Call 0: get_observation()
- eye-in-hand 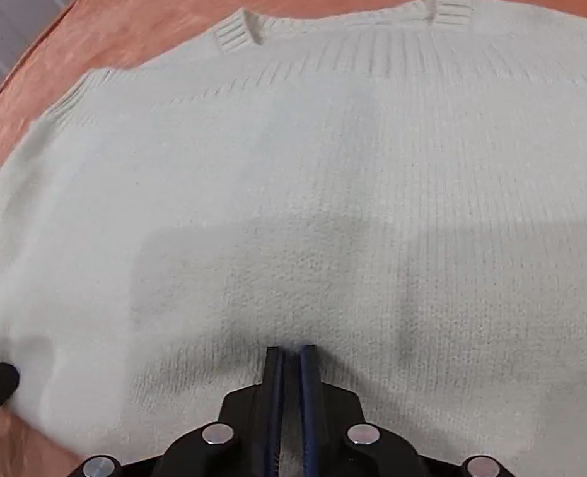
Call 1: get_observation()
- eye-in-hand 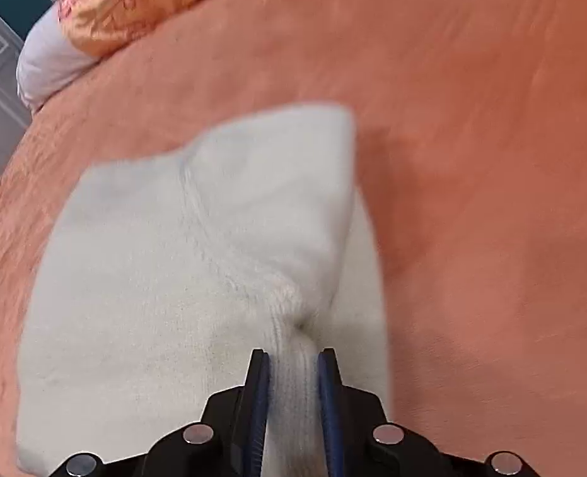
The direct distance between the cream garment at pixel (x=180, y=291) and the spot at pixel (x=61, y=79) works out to 116 centimeters.
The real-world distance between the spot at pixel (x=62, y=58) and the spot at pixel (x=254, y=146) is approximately 107 centimeters.
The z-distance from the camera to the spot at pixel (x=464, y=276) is 19 centimeters.
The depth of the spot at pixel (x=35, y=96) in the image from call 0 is 38 centimeters.
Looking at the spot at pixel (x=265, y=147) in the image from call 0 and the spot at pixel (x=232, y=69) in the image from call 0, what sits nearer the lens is the spot at pixel (x=265, y=147) in the image from call 0.
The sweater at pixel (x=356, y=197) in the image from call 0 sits 13 centimeters from the camera.
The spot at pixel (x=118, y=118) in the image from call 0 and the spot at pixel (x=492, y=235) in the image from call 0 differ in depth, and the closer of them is the spot at pixel (x=492, y=235) in the image from call 0.
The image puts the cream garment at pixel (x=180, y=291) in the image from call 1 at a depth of 18 centimeters.
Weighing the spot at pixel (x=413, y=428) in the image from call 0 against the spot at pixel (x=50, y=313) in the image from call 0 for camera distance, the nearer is the spot at pixel (x=413, y=428) in the image from call 0.
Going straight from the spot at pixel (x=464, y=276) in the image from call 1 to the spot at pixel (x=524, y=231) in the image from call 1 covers 4 centimeters.
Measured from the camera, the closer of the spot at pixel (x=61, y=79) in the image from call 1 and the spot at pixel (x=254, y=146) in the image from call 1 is the spot at pixel (x=254, y=146) in the image from call 1.
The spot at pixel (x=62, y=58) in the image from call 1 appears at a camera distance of 91 centimeters.
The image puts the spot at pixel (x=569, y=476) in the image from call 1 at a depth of 11 centimeters.
